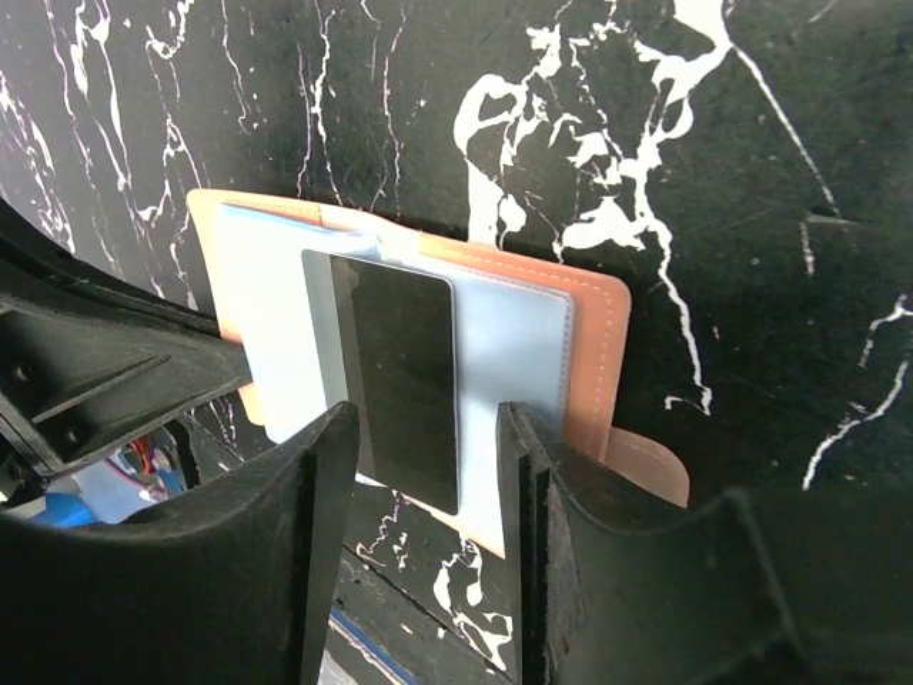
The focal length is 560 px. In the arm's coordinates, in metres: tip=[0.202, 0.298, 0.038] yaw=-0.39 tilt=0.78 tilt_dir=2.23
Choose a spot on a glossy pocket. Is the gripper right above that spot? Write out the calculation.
Glossy pocket: pixel (407, 364)
Going straight down, the gripper lands at: (458, 390)
Error right in the picture ≈ -0.018 m
Error up in the picture ≈ 0.002 m
Picture right, in the arm's axes = (cos(yaw), sin(yaw)) = (cos(-0.39), sin(-0.39)) = (0.925, -0.380)
Picture up, in the arm's axes = (-sin(yaw), cos(yaw)) = (0.380, 0.925)
Move = error right × picture right + error up × picture up = -0.018 × (0.925, -0.380) + 0.002 × (0.380, 0.925) = (-0.016, 0.009) m
New position = tip + move = (0.202, 0.298) + (-0.016, 0.009) = (0.186, 0.307) m
Length of the move = √((-0.016)² + 0.009²) = 0.018 m
Lined up (within 0.02 m)? 0.018 < 0.02, so yes
